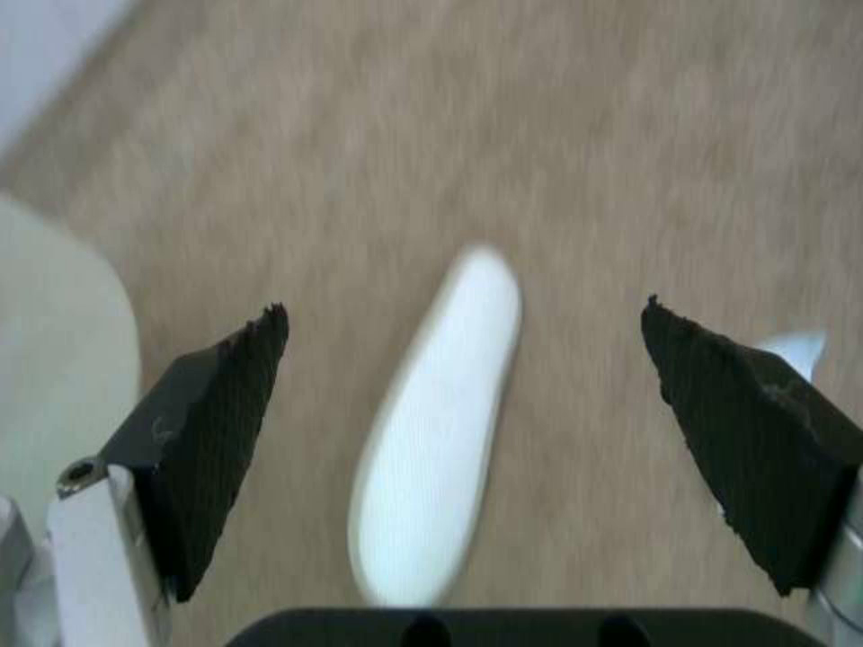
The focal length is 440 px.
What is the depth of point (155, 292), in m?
0.49
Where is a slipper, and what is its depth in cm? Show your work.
Pixel: (441, 440)
Endpoints: (377, 413), (493, 439)
Size in the image = sqrt((493 - 377)^2 + (439 - 413)^2) = 119 px
Actual size ≈ 9.8 cm
Distance from the camera = focal length * actual size / size in the image = 440 * 9.8 / 119 = 36.2 cm
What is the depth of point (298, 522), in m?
0.38
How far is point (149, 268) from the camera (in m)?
0.51
